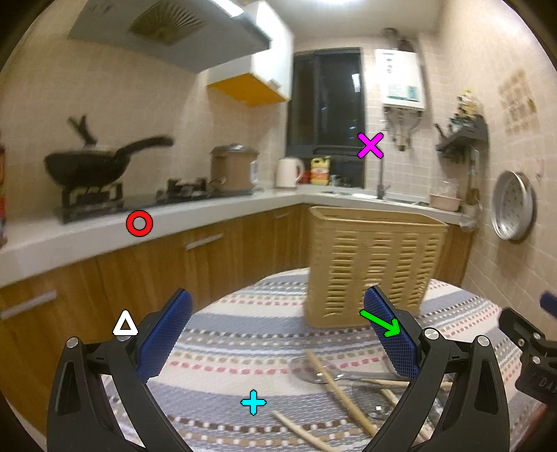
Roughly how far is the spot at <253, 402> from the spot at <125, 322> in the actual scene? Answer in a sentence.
The actual distance between the spot at <253, 402> and the spot at <125, 322> is close to 35.3 cm.
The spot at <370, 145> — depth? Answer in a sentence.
Measured from the camera, the spot at <370, 145> is 120.9 cm away.
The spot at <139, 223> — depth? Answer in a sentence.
Measured from the camera, the spot at <139, 223> is 34.9 cm away.
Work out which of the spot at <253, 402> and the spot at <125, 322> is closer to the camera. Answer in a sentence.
In the comparison between the spot at <253, 402> and the spot at <125, 322>, the closer to the camera is the spot at <253, 402>.
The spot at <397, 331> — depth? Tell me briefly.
The spot at <397, 331> sits 7.0 cm from the camera.
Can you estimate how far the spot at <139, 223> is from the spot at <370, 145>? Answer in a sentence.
Going straight from the spot at <370, 145> to the spot at <139, 223> covers 132.4 cm.
